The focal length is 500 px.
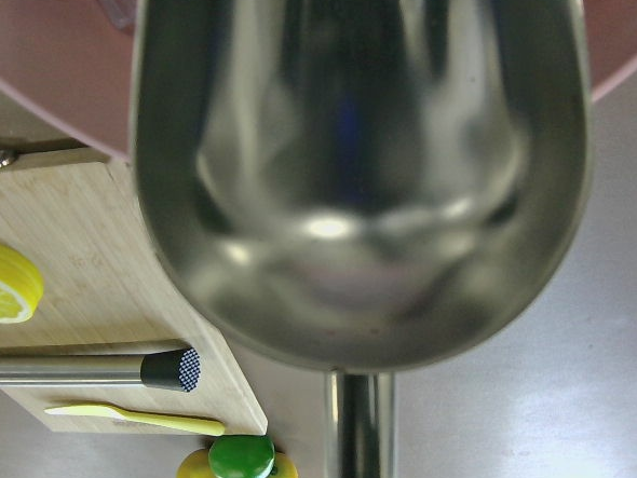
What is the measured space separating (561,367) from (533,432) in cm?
11.3

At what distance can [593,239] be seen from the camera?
0.937 feet

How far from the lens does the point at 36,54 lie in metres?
0.15

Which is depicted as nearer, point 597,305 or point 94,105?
point 94,105

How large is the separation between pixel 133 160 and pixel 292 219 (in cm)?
3.6

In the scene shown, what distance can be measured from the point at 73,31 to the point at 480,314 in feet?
0.48

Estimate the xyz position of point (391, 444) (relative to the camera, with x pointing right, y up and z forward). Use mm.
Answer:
(16, -45, 110)

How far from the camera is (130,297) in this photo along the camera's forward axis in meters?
0.34

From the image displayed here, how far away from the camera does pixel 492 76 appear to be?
10.7 cm

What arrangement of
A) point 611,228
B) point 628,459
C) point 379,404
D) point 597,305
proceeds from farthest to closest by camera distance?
1. point 628,459
2. point 597,305
3. point 611,228
4. point 379,404

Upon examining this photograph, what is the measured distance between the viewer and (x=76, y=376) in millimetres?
380

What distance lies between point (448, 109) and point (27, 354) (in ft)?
1.37

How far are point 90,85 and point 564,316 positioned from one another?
31.4 cm

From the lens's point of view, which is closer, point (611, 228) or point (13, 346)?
point (611, 228)

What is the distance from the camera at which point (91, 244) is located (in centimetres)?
30.3

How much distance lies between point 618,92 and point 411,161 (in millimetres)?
166

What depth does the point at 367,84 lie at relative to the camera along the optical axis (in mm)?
109

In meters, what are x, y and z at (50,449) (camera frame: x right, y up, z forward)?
(-0.330, -0.259, 0.607)

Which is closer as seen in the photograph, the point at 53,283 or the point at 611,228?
the point at 611,228

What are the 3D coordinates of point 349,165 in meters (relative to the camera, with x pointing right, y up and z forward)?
(0.007, 0.016, 0.111)

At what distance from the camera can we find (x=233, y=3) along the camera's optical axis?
109 mm

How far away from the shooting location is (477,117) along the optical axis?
0.357ft

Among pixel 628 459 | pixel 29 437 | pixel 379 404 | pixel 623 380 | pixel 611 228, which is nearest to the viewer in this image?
pixel 379 404
